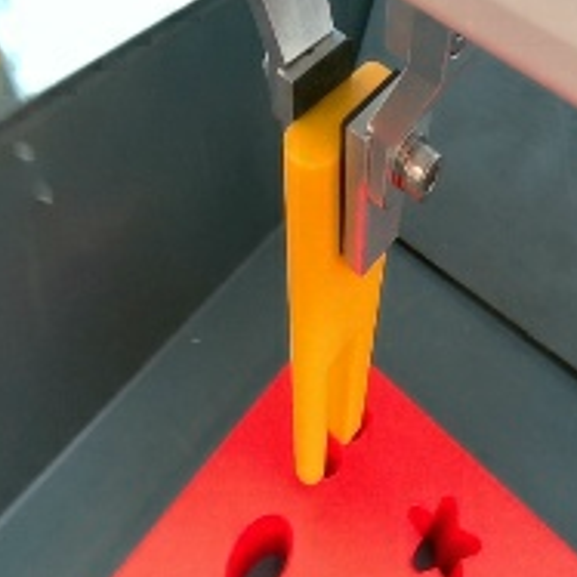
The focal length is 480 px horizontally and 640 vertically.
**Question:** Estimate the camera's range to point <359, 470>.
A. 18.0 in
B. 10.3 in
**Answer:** B. 10.3 in

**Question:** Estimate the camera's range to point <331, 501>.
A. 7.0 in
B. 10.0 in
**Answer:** B. 10.0 in

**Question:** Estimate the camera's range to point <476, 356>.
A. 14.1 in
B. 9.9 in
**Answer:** A. 14.1 in

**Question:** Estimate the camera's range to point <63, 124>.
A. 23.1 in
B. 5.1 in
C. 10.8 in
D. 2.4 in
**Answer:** C. 10.8 in

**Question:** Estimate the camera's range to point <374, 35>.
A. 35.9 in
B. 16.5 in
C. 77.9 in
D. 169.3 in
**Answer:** B. 16.5 in

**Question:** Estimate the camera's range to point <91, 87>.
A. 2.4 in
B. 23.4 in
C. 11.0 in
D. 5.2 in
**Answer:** C. 11.0 in

